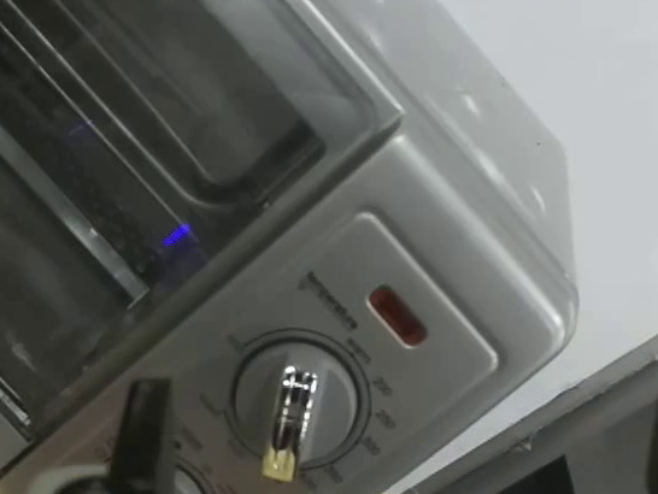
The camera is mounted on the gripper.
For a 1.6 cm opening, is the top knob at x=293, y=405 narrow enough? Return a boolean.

False

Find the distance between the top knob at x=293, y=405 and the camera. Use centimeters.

24.6 cm

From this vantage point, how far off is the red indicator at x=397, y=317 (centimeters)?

25.1 cm

